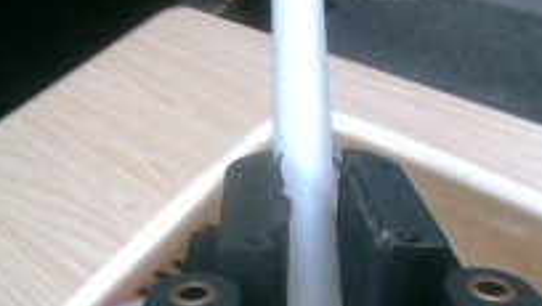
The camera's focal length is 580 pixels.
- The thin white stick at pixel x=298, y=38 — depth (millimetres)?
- 117 millimetres
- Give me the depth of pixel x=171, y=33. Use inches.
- 21.7 inches
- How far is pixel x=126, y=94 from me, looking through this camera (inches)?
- 19.4 inches
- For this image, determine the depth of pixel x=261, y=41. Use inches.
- 20.3 inches
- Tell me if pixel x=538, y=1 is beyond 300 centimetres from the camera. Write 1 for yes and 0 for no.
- 0
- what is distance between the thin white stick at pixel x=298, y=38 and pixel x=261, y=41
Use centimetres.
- 40.7 centimetres
